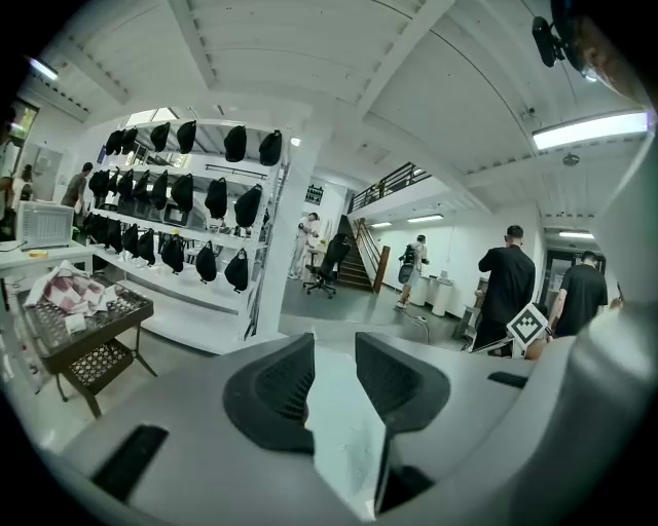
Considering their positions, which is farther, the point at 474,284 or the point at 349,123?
the point at 474,284

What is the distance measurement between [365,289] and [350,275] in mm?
533

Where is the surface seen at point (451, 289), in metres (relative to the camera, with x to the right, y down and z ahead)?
(2.901, 0.699, 3.170)

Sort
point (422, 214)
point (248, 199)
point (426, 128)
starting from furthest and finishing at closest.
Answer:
point (422, 214) → point (426, 128) → point (248, 199)

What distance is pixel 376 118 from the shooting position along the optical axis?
4.758 feet

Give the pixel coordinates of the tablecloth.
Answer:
(343,433)

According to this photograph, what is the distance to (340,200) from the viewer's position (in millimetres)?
3464

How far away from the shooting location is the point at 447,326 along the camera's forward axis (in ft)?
7.918

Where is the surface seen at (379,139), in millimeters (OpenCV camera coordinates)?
(598, -1507, 1591)

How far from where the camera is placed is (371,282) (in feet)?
13.553

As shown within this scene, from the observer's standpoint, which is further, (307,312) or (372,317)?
(372,317)

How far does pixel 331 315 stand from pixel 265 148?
1847 millimetres

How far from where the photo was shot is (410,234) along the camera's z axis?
4821 mm

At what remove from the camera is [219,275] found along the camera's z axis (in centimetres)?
127.1

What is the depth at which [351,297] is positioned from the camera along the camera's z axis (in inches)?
117.14

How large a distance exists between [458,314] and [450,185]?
2788 millimetres

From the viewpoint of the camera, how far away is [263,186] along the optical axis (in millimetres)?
891

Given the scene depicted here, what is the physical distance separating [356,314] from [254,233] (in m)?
1.755
